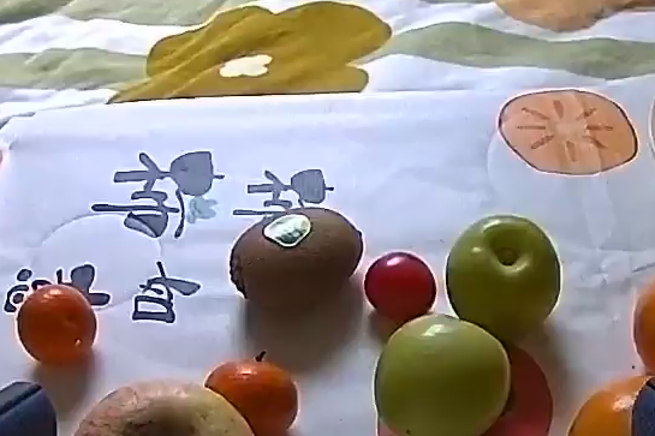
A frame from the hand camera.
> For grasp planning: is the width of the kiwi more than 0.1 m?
no
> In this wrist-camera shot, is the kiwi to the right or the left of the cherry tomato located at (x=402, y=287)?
left
